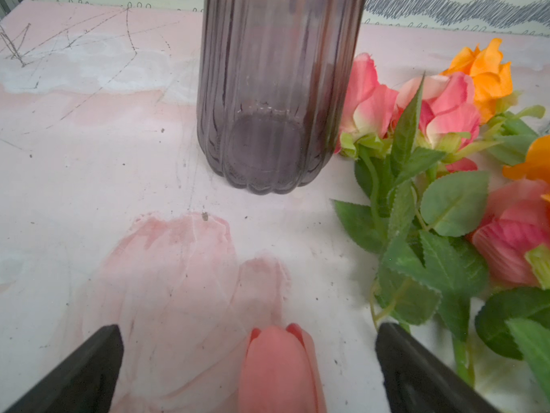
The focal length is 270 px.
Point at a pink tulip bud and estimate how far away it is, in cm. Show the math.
Position in the image: (280, 378)
Edges: (239, 379), (320, 379)
Size in the image = 320 - 239 = 81 px
Actual size ~ 3.3 cm
Depth = focal length * actual size / size in the image = 270 * 3.3 / 81 = 11.0 cm
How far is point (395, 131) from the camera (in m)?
0.162
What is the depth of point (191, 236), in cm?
17.3
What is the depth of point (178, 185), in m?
0.194
